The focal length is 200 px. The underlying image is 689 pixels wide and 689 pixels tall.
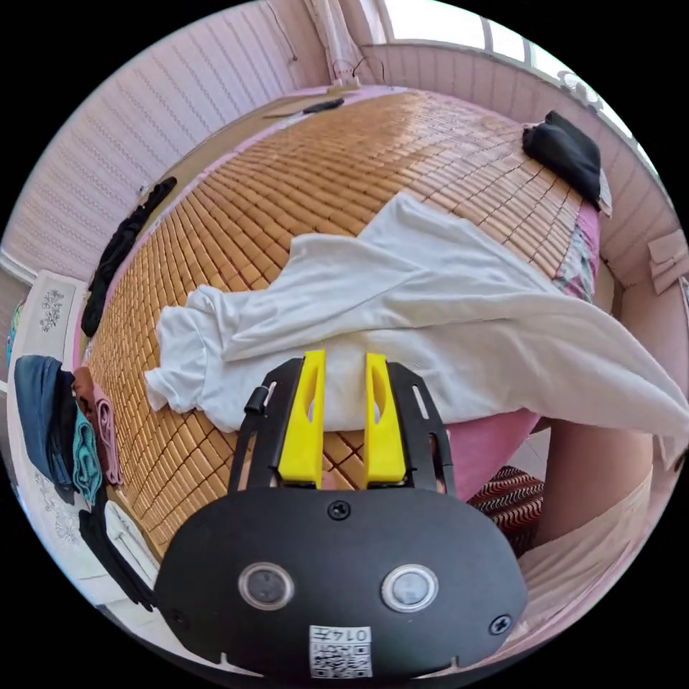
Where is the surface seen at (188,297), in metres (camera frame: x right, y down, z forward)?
(-0.217, -0.067, 0.231)

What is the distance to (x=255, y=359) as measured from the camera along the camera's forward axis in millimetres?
195

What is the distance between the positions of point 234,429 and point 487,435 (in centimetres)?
24.7

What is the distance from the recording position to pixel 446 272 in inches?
7.08

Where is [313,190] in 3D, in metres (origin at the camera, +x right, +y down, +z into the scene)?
(-0.048, -0.236, 0.259)

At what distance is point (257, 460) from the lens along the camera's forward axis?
0.06 meters

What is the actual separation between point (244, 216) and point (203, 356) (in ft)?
0.78

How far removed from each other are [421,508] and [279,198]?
15.08 inches

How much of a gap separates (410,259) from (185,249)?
399 mm

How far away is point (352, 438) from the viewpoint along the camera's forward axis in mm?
165

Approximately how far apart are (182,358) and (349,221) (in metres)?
0.27

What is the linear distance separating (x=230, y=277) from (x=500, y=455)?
375 mm

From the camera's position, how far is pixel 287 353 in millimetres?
197

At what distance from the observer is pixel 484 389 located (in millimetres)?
153

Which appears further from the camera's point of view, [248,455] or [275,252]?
[275,252]

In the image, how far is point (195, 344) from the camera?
0.681 ft

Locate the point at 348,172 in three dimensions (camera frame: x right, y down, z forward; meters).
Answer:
(0.005, -0.275, 0.257)

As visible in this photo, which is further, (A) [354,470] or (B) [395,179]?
(B) [395,179]

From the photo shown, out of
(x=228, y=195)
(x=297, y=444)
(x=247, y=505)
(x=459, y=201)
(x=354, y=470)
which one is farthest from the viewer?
(x=228, y=195)

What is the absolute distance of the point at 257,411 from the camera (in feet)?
0.26

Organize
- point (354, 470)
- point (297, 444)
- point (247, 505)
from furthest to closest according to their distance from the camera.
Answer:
point (354, 470) → point (297, 444) → point (247, 505)

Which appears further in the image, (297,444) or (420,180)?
(420,180)

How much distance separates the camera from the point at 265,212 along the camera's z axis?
269 mm
